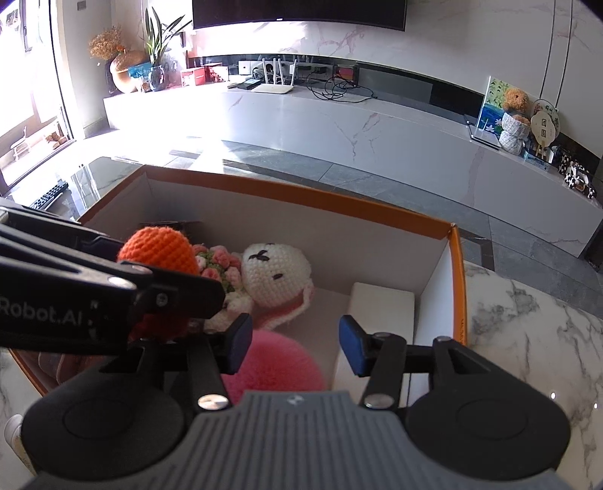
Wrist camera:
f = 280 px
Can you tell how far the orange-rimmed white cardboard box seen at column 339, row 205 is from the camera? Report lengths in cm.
20.8 centimetres

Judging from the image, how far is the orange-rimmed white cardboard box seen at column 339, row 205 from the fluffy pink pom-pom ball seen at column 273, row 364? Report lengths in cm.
12.2 centimetres

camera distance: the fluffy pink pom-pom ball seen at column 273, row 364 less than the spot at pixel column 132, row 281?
no

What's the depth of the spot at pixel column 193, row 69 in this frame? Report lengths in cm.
143.6 centimetres

